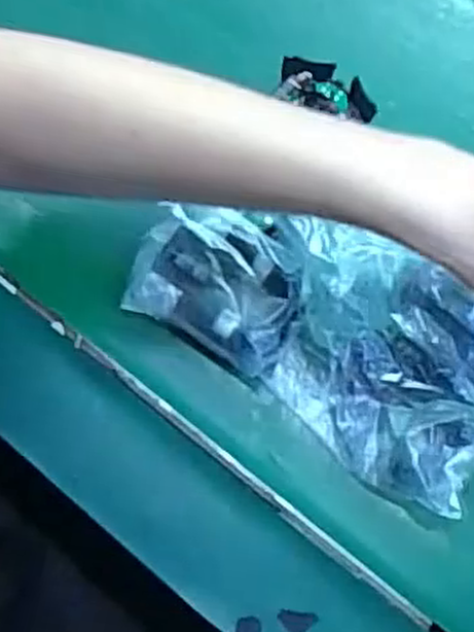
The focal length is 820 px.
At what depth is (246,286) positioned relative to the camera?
367mm

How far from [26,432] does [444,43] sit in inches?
11.83

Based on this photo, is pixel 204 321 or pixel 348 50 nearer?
pixel 204 321

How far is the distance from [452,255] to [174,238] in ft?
0.502

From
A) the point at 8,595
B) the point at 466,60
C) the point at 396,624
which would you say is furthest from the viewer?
the point at 8,595

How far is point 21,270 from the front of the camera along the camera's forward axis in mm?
415

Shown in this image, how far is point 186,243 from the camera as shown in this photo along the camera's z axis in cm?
37.0

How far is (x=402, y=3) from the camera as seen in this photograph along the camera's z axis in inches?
17.48

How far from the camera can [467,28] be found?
1.441 ft

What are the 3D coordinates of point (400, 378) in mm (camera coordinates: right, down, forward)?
(73, 27, 363)

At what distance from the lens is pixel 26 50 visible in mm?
290

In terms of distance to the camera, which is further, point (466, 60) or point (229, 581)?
point (466, 60)

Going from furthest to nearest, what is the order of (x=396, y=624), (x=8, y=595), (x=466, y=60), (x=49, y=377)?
(x=8, y=595) > (x=466, y=60) > (x=49, y=377) > (x=396, y=624)

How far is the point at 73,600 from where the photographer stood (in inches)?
20.54

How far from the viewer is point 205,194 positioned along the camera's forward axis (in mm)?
291

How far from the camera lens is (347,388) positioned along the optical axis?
0.364 metres

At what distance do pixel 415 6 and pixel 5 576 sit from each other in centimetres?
40.2

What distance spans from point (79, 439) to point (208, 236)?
10.6cm

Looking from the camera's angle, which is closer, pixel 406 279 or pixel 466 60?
pixel 406 279

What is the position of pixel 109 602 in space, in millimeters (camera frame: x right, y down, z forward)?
(-77, 175, 533)

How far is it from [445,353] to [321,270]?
0.067 meters

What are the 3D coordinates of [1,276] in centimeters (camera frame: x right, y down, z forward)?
(-11.2, -2.0, 40.1)

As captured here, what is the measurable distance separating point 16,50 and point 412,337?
0.203 metres
